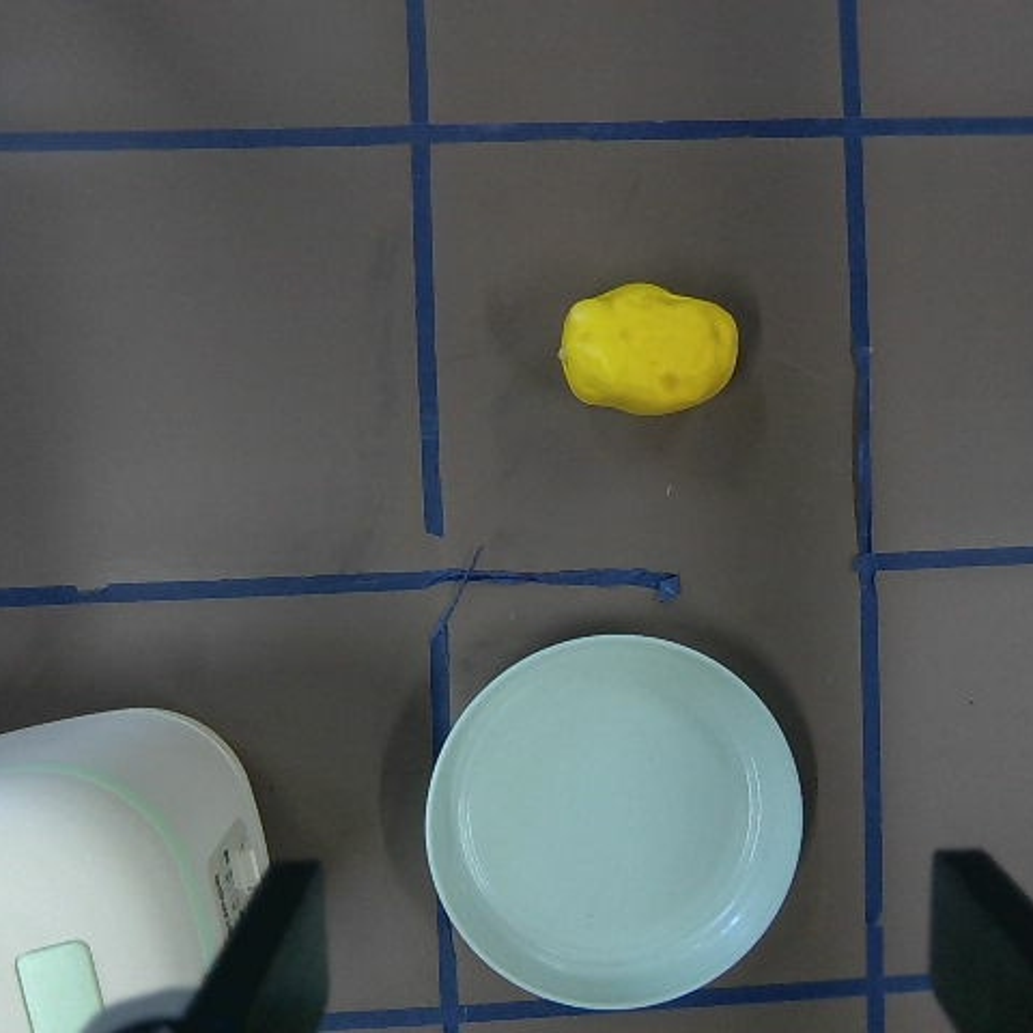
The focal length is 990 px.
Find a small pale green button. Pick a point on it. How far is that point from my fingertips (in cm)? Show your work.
Where the fingertips would meet: pixel (622, 883), depth ≈ 16.0 cm
Small pale green button: pixel (57, 973), depth ≈ 35.1 cm
Ahead = object depth - fingertip depth = 35.1 - 16.0 = 19.1 cm
Right of the fingertips ≈ -18.8 cm
Down from the fingertips ≈ 10.5 cm
Straight-line distance = √(ahead² + right² + down²) = √(19.1² + (-18.8)² + 10.5²) = 28.8 cm
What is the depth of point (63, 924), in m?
0.35
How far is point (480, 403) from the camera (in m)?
0.54
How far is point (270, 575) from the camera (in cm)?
53.2
